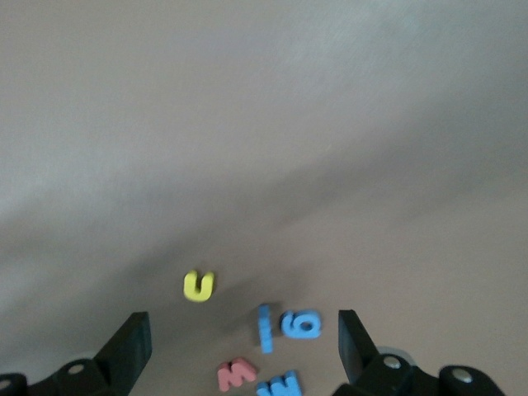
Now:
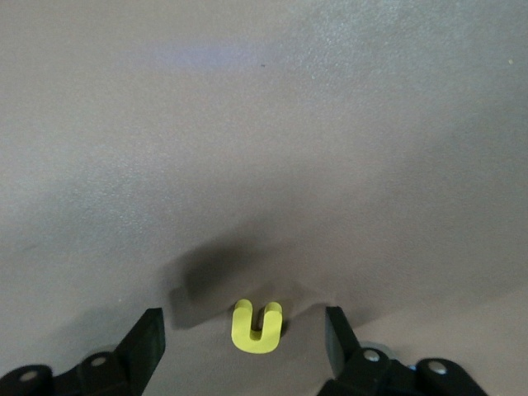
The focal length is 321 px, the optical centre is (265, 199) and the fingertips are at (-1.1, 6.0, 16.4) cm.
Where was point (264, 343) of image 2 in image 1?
[203, 294]
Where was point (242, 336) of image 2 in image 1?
[190, 291]
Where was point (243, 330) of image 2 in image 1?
[191, 288]
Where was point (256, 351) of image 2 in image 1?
[198, 299]
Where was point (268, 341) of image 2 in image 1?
[205, 293]
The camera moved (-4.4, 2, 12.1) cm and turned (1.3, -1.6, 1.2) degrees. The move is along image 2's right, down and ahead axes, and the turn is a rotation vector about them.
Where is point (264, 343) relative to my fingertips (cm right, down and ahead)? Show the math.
Same point in image 1: (203, 294)
Lens distortion: small
With the camera's turn undone = (203, 294) rotated by (-1.3, 1.6, -1.2) degrees = (214, 303)
Disparity in x = 214 − 264 = -50 px
Pixels from centre = 214 − 265 = -51 px
Depth = (focal length × move right − pixels from centre × move ahead) ÷ disparity = (321 × (-4.4) − (-51) × 12.1) ÷ (-50) = (-1412.4 − (-617.1)) ÷ (-50) = -795.3 ÷ (-50) = 15.9 cm
Right of the camera = (x − centre x) × depth ÷ focal length = (264 − 265) × 15.9 ÷ 321 = 0.0 cm
Down from the camera = (y − centre y) × depth ÷ focal length = (343 − 199) × 15.9 ÷ 321 = 7.1 cm
From the fingertips = (right, down, depth) − fingertips = (0.0, 7.1, 15.9) − (-1.1, 6.0, 16.4) = (1.1, 1.1, -0.5) cm
If I closed now, would that point be between the fingertips? maybe
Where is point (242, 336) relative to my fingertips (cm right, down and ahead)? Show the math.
Same point in image 1: (190, 291)
Lens distortion: small
With the camera's turn undone = (190, 291) rotated by (-1.3, 1.6, -1.2) degrees = (201, 300)
Disparity in x = 201 − 242 = -41 px
Pixels from centre = 201 − 265 = -64 px
Depth = (focal length × move right − pixels from centre × move ahead) ÷ disparity = (321 × (-4.4) − (-64) × 12.1) ÷ (-41) = (-1412.4 − (-774.4)) ÷ (-41) = -638 ÷ (-41) = 15.6 cm
Right of the camera = (x − centre x) × depth ÷ focal length = (242 − 265) × 15.6 ÷ 321 = -1.1 cm
Down from the camera = (y − centre y) × depth ÷ focal length = (336 − 199) × 15.6 ÷ 321 = 6.7 cm
From the fingertips = (right, down, depth) − fingertips = (-1.1, 6.7, 15.6) − (-1.1, 6.0, 16.4) = (0.0, 0.7, -0.8) cm
If I closed now, would that point be between the fingertips? yes
